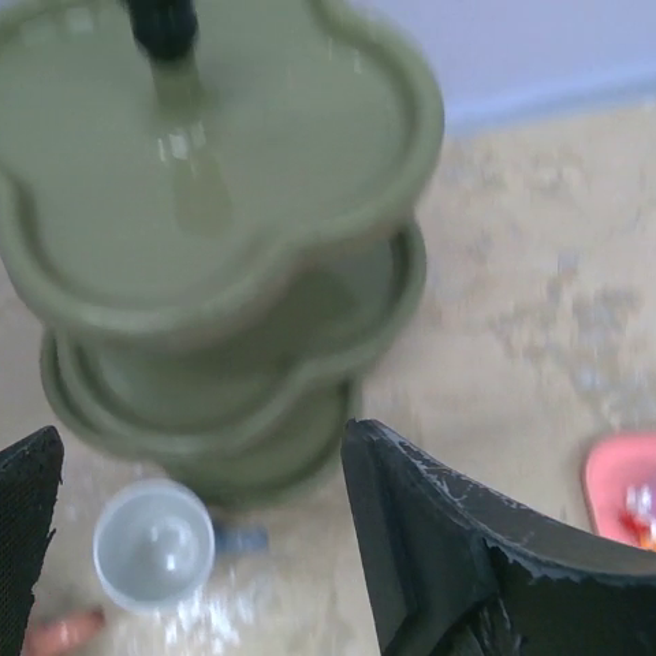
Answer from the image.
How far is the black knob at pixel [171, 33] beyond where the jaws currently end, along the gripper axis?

about 12.4 cm

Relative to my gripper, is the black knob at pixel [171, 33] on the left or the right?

left

